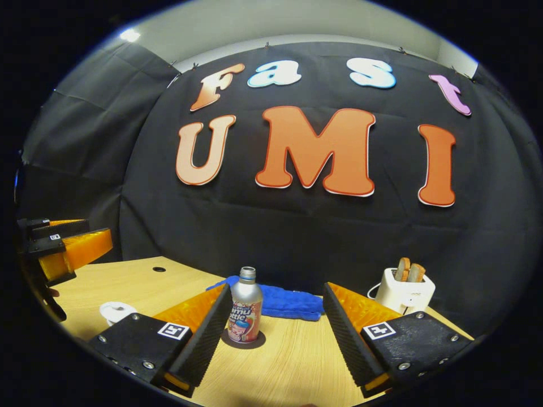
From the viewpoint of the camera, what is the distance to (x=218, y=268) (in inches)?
23.77

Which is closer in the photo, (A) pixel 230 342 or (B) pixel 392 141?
(A) pixel 230 342

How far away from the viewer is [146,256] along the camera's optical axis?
0.702 meters

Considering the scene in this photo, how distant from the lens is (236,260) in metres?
0.582

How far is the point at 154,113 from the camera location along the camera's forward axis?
802mm

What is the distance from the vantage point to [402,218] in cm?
39.7

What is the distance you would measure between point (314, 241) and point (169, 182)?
629 millimetres

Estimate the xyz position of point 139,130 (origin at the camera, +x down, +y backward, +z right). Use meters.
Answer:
(-0.494, -0.781, -0.776)

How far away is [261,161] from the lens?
1.775 ft

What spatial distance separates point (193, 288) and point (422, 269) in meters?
0.617

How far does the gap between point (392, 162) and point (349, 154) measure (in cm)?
12.8

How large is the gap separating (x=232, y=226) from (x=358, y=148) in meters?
0.470

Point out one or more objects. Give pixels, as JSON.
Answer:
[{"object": "water bottle", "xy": [245, 308]}, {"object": "table", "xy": [286, 362]}, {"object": "ceiling lamp", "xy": [128, 35]}]

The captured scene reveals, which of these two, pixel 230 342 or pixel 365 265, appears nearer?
pixel 230 342

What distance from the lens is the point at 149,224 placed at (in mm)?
709

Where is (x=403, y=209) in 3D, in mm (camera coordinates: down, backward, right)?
(16, -395, 353)

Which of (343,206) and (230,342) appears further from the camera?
(343,206)

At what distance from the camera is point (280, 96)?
21.12 inches
